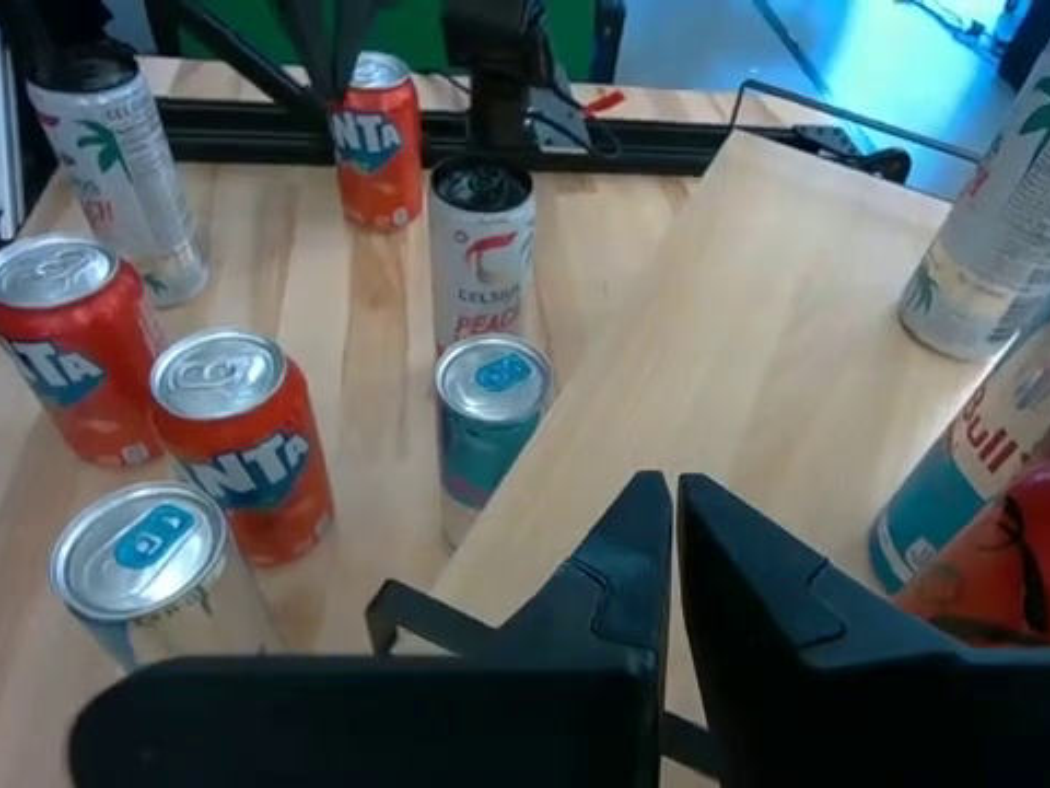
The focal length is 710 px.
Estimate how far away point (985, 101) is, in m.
3.181
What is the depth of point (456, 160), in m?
0.388
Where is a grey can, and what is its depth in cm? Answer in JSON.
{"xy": [154, 587], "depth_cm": 23.1}
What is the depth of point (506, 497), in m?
0.260
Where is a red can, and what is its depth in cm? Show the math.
Position in the image: (66, 307)
Edges: (31, 386), (149, 304)
Span in the image = √((149 - 31)² + (386 - 304)²) = 144 px
Actual span ≈ 6.6 cm
Distance = focal length × actual span / span in the image = 710 × 6.6 / 144 = 32.5 cm
